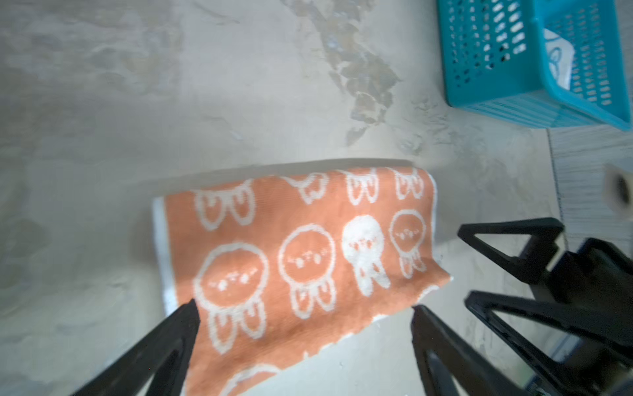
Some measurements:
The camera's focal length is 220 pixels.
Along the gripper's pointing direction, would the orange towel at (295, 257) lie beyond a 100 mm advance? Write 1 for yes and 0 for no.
0
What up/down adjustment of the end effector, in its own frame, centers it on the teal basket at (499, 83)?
78 mm up
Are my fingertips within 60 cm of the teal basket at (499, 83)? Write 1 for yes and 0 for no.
1
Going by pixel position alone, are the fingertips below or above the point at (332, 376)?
above
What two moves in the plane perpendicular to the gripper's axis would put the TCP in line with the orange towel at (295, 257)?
5 mm left and 33 mm down
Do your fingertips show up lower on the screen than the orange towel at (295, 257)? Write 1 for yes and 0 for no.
1
